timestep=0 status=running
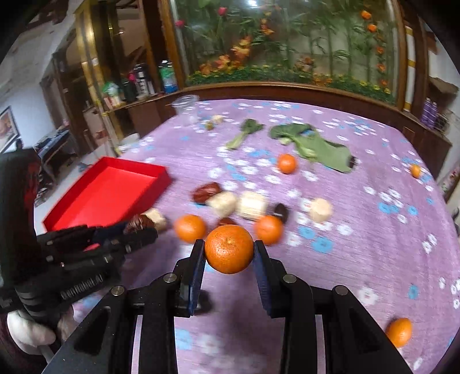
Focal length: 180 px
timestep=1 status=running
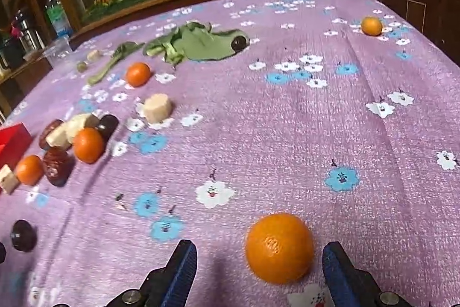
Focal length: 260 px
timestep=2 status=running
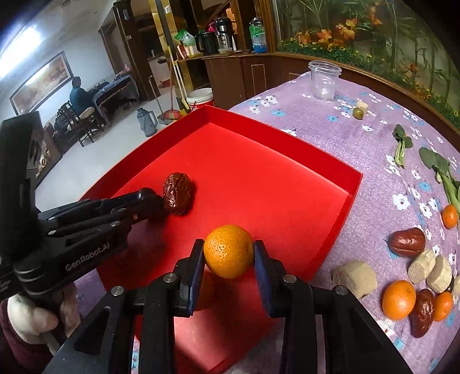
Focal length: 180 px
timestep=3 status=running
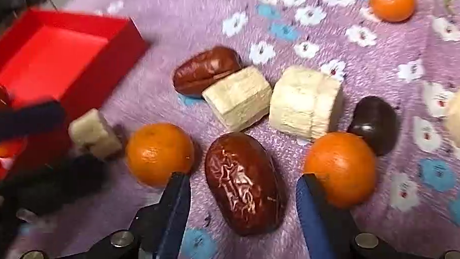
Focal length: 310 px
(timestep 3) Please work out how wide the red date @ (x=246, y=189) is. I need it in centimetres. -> 3.1
